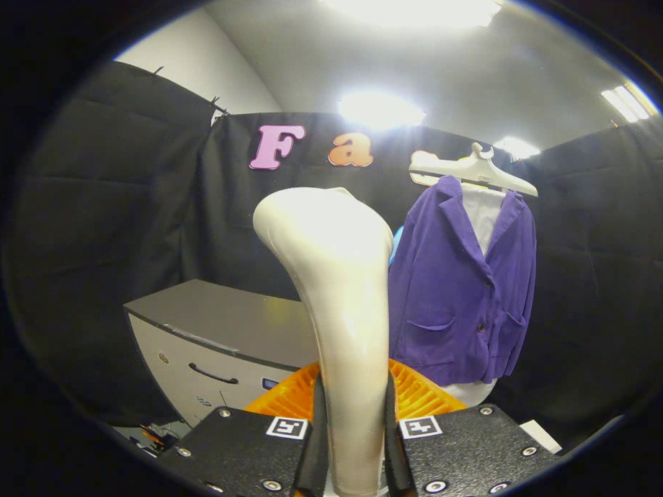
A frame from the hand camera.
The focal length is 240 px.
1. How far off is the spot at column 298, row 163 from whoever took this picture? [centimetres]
113.0 cm.
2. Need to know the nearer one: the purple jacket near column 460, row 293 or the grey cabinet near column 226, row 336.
The grey cabinet.
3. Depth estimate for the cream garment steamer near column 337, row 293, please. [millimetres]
116 mm.
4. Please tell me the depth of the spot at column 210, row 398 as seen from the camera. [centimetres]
39.8 cm.
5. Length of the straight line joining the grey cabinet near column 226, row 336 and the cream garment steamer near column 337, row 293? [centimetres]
40.4 cm.
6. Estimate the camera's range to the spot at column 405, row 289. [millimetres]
513 mm.
